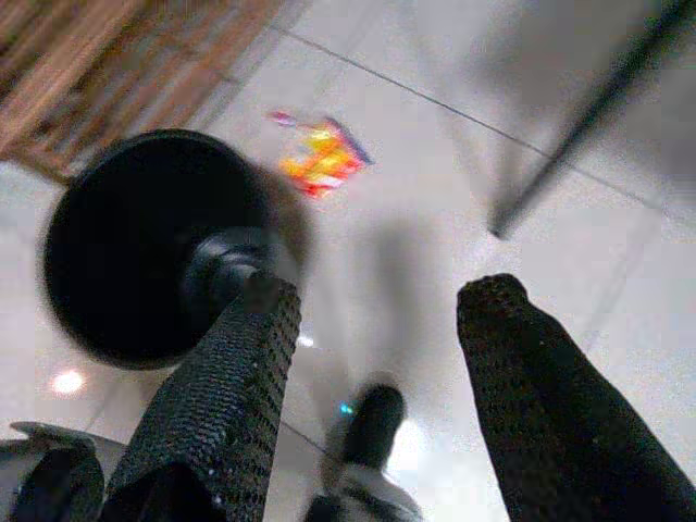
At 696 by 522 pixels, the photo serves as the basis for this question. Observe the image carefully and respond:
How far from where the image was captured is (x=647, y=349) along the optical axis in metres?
0.63

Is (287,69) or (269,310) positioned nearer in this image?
(269,310)

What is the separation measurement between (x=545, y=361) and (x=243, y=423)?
0.05 metres

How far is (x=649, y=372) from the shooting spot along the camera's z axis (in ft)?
2.04

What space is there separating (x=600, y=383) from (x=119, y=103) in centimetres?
87.9

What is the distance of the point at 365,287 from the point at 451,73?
1.305 ft

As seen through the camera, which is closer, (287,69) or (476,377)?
(476,377)

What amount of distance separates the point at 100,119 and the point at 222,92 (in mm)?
218

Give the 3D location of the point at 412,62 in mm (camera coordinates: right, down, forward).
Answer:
(113, -337, 769)

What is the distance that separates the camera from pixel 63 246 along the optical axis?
48.6 centimetres

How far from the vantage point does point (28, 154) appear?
522 mm

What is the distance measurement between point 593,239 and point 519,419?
69.3 cm

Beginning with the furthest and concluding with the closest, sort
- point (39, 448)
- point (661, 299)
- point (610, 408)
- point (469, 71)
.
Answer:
point (469, 71) → point (661, 299) → point (39, 448) → point (610, 408)

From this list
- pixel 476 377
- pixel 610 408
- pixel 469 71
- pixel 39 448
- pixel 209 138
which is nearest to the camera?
pixel 610 408

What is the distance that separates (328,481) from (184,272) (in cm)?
37.5

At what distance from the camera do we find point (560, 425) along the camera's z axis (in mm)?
62

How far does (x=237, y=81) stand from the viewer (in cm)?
78.7

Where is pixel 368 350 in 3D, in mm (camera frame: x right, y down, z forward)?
(30, 142, 661)

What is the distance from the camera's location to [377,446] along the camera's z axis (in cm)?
59.5

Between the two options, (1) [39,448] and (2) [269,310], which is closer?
(2) [269,310]

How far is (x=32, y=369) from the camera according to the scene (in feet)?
2.29

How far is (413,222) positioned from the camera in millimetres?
699

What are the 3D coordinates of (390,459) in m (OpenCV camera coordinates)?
(0.060, 0.286, 0.619)
